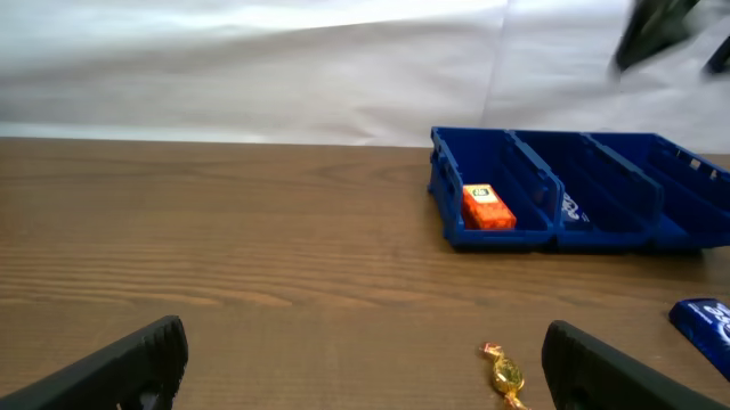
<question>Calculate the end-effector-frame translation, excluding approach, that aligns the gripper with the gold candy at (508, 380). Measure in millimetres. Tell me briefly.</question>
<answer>I'd say 98 millimeters to the right and 148 millimeters down.</answer>
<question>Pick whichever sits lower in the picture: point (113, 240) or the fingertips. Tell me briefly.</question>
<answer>In the picture, the fingertips appear lower than point (113, 240).</answer>
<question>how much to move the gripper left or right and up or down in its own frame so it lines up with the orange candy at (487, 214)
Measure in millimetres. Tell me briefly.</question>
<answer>Shift 114 millimeters to the right and 99 millimeters down.</answer>
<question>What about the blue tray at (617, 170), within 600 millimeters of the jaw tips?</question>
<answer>Yes.</answer>
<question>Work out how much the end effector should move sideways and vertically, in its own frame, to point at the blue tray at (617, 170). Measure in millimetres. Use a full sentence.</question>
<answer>The gripper should go 262 millimeters to the right and 69 millimeters down.</answer>
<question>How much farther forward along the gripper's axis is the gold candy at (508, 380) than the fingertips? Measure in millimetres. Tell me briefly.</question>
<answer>Approx. 110 millimeters.</answer>
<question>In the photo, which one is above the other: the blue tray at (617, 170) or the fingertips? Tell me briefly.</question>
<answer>In the photo, the blue tray at (617, 170) is above the fingertips.</answer>
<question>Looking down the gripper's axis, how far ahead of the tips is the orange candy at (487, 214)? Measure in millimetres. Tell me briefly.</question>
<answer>Something like 264 millimeters.</answer>
